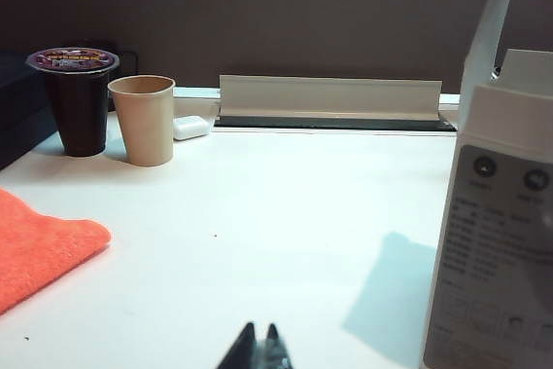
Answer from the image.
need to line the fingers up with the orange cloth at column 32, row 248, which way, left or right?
Left
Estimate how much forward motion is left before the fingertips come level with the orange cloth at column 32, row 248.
~214 mm
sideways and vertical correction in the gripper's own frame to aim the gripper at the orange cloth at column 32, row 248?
Left: 212 mm, down: 156 mm
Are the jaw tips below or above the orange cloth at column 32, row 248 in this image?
Below
